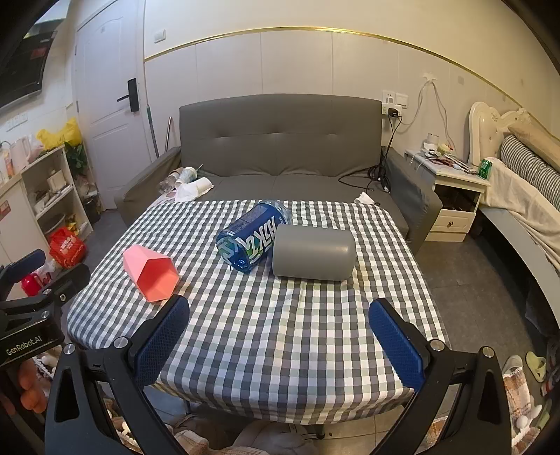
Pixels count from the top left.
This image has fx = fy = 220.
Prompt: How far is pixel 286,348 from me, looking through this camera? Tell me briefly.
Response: The distance from the camera to pixel 286,348 is 21.3 cm.

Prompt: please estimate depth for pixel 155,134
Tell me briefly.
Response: The camera is separated from pixel 155,134 by 119.1 cm.

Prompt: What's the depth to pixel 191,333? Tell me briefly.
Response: The z-distance from the camera to pixel 191,333 is 22.6 cm.

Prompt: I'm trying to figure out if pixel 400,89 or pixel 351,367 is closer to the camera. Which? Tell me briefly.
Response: Between pixel 351,367 and pixel 400,89, the nearer to the camera turns out to be pixel 351,367.

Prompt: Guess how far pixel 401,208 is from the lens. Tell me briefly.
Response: The z-distance from the camera to pixel 401,208 is 84.4 cm.

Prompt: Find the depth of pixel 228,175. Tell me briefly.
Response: Measured from the camera, pixel 228,175 is 118.1 cm away.

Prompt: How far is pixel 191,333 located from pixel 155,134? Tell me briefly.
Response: Measured point to point, pixel 191,333 and pixel 155,134 are 147.5 cm apart.

